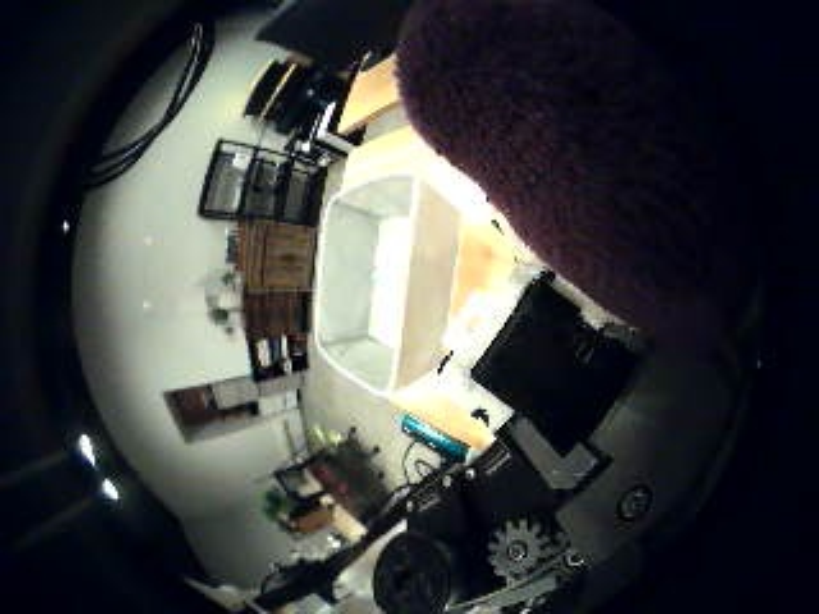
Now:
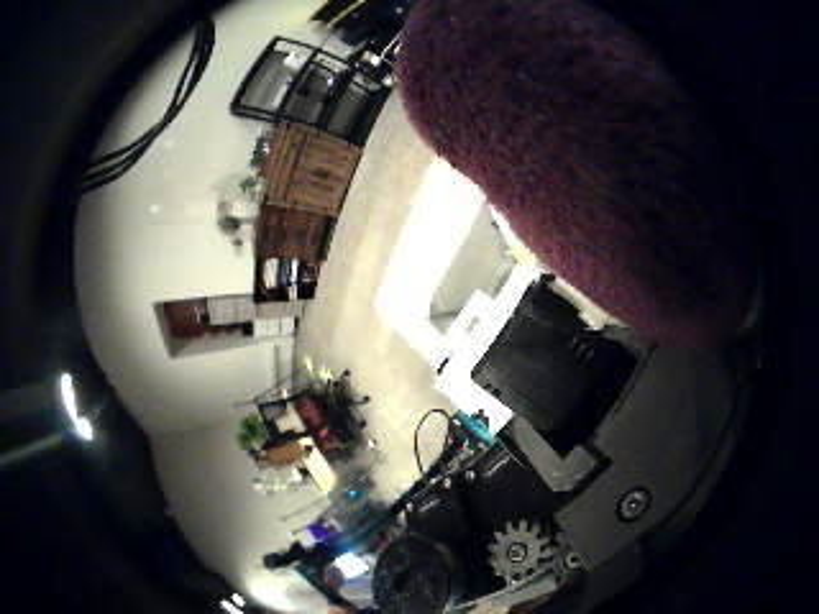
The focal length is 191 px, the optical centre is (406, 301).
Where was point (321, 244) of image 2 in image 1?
[302, 319]
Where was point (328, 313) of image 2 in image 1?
[325, 380]
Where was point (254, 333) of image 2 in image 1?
[261, 412]
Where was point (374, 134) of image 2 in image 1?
[323, 213]
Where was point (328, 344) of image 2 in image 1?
[331, 407]
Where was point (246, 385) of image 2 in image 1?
[264, 461]
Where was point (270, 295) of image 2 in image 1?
[267, 373]
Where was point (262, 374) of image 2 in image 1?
[277, 450]
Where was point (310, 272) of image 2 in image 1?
[299, 345]
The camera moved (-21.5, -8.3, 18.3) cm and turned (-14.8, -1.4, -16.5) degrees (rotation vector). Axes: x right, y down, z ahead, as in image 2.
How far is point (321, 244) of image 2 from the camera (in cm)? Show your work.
Match in image 1: (302, 319)
Lens distortion: too large to triangulate
Depth ≈ 215.2 cm
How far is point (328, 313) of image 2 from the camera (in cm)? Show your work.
Match in image 1: (325, 380)
Lens distortion: too large to triangulate
Depth ≈ 223.4 cm
